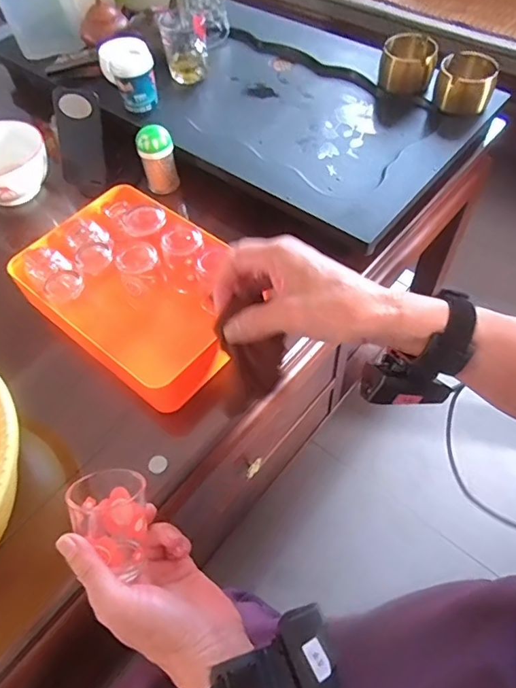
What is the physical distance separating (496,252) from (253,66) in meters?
0.831

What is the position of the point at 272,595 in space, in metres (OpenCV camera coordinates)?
(0.034, 0.567, 1.098)

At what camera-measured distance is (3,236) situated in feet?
2.516

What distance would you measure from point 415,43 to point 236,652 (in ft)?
2.642

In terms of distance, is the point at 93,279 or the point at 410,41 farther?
the point at 410,41

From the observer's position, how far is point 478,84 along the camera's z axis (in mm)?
666

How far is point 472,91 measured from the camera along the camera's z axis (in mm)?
668

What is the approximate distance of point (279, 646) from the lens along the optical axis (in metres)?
0.329

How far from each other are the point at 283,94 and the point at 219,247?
34.4cm

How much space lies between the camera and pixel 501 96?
27.53 inches

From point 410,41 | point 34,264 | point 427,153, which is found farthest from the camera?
point 410,41

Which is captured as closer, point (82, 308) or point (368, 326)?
point (368, 326)

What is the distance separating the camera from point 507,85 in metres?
1.192

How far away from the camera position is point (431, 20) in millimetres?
1182

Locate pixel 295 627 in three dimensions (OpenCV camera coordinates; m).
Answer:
(0.025, 0.194, 0.332)

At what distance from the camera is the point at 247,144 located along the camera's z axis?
70.0 cm

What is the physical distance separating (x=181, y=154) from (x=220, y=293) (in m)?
0.399

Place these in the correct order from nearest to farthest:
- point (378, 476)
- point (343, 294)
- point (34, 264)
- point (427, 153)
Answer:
point (343, 294) → point (34, 264) → point (427, 153) → point (378, 476)

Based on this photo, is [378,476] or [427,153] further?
[378,476]

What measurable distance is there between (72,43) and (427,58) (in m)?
0.586

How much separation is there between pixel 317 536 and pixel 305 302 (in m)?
0.882

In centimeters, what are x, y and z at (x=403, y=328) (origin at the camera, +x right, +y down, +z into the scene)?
(10.2, -1.1, 34.7)

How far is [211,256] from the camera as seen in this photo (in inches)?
22.95
